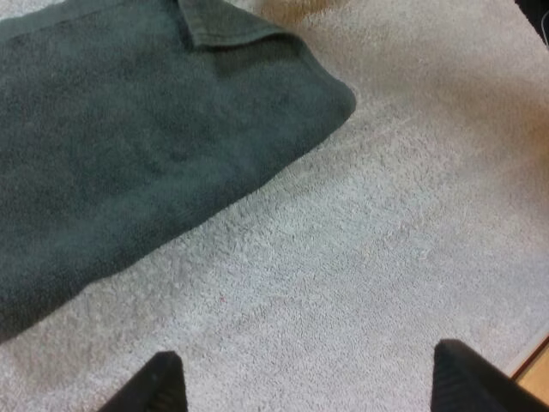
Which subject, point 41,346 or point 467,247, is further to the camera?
point 467,247

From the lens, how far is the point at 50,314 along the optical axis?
0.28 m

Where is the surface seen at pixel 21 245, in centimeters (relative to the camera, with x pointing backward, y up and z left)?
(-28.3, -1.6, 14.3)

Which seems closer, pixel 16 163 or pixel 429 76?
pixel 16 163

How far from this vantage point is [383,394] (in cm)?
34.1

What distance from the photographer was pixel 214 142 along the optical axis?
35.1cm

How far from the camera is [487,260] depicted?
16.46 inches

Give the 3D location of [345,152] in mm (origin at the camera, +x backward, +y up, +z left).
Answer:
(-388, 47, -43)

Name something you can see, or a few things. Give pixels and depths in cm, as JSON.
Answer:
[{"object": "towel", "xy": [146, 145], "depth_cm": 33.8}]

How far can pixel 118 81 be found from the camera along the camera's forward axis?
1.122 ft

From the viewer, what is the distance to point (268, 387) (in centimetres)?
31.0

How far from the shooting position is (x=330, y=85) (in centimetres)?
40.3

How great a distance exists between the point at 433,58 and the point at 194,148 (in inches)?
9.63

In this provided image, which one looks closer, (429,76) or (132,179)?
(132,179)

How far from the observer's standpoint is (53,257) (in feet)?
0.94

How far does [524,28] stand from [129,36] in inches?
16.22

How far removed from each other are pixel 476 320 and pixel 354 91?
0.650 ft

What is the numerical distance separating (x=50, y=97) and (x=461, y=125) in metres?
0.32
